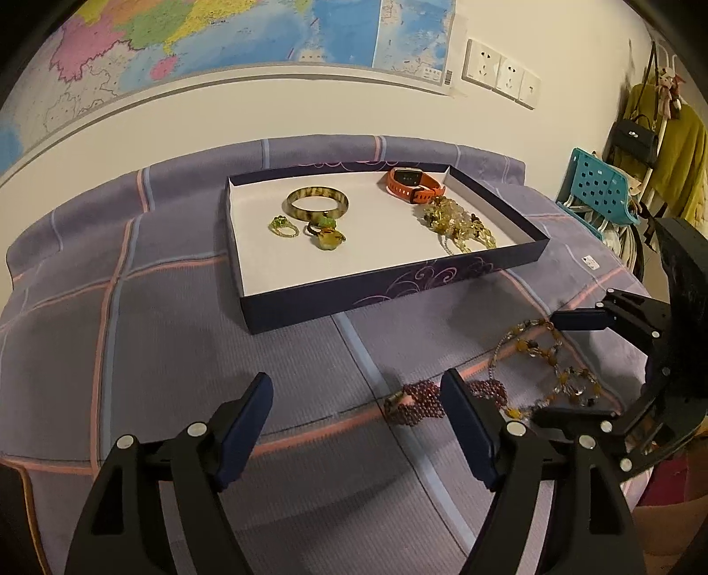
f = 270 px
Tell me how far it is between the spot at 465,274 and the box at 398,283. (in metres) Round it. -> ~0.07 m
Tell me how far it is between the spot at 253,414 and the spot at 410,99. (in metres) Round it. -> ~0.46 m
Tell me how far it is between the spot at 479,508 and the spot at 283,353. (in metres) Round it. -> ~0.14 m
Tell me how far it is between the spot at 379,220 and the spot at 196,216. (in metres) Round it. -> ~0.19 m
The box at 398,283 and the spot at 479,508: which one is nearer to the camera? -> the spot at 479,508
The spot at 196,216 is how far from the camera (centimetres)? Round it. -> ~23 cm
